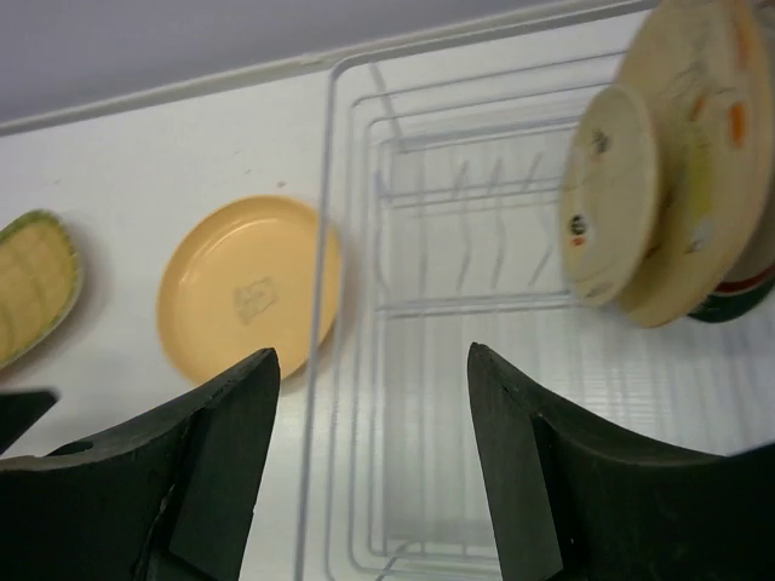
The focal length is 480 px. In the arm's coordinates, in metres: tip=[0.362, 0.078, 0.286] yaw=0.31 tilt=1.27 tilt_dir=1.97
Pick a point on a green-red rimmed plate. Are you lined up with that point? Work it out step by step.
Green-red rimmed plate: at (733, 297)
Spot straight below the gripper: (476, 434)
Gap right in the picture ≈ 0.154 m
Gap up in the picture ≈ 0.051 m
Picture right, in the arm's axes = (cos(yaw), sin(yaw)) = (cos(0.31), sin(0.31)) = (0.952, 0.305)
Picture up, in the arm's axes = (-sin(yaw), cos(yaw)) = (-0.305, 0.952)
Move = gap right * picture right + gap up * picture up = 0.154 * (0.952, 0.305) + 0.051 * (-0.305, 0.952) = (0.131, 0.096) m
Target = tip + move = (0.362, 0.078) + (0.131, 0.096) = (0.493, 0.174) m
Distance to move = sqrt(0.131^2 + 0.096^2) = 0.162 m
Lined up (within 0.02 m)? 0.162 >= 0.02, so no
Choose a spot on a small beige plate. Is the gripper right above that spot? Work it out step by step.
Small beige plate: at (609, 206)
Spot straight below the gripper: (476, 434)
Gap right in the picture ≈ 0.110 m
Gap up in the picture ≈ 0.133 m
Picture right, in the arm's axes = (cos(yaw), sin(yaw)) = (cos(0.31), sin(0.31)) = (0.952, 0.305)
Picture up, in the arm's axes = (-sin(yaw), cos(yaw)) = (-0.305, 0.952)
Move = gap right * picture right + gap up * picture up = 0.110 * (0.952, 0.305) + 0.133 * (-0.305, 0.952) = (0.064, 0.160) m
Target = tip + move = (0.362, 0.078) + (0.064, 0.160) = (0.426, 0.238) m
Distance to move = sqrt(0.064^2 + 0.160^2) = 0.172 m
Lined up (within 0.02 m)? 0.172 >= 0.02, so no
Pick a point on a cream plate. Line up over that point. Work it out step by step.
Cream plate: at (709, 157)
Spot straight below the gripper: (476, 434)
Gap right in the picture ≈ 0.157 m
Gap up in the picture ≈ 0.130 m
Picture right, in the arm's axes = (cos(yaw), sin(yaw)) = (cos(0.31), sin(0.31)) = (0.952, 0.305)
Picture up, in the arm's axes = (-sin(yaw), cos(yaw)) = (-0.305, 0.952)
Move = gap right * picture right + gap up * picture up = 0.157 * (0.952, 0.305) + 0.130 * (-0.305, 0.952) = (0.110, 0.172) m
Target = tip + move = (0.362, 0.078) + (0.110, 0.172) = (0.472, 0.250) m
Distance to move = sqrt(0.110^2 + 0.172^2) = 0.204 m
Already lined up (within 0.02 m)? 0.204 >= 0.02, so no
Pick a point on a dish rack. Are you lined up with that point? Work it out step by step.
Dish rack: at (472, 309)
Spot straight below the gripper: (476, 434)
Gap right in the picture ≈ 0.005 m
Gap up in the picture ≈ 0.103 m
Picture right, in the arm's axes = (cos(yaw), sin(yaw)) = (cos(0.31), sin(0.31)) = (0.952, 0.305)
Picture up, in the arm's axes = (-sin(yaw), cos(yaw)) = (-0.305, 0.952)
Move = gap right * picture right + gap up * picture up = 0.005 * (0.952, 0.305) + 0.103 * (-0.305, 0.952) = (-0.027, 0.100) m
Target = tip + move = (0.362, 0.078) + (-0.027, 0.100) = (0.335, 0.178) m
Distance to move = sqrt((-0.027)^2 + 0.100^2) = 0.104 m
Lined up (within 0.02 m)? 0.104 >= 0.02, so no
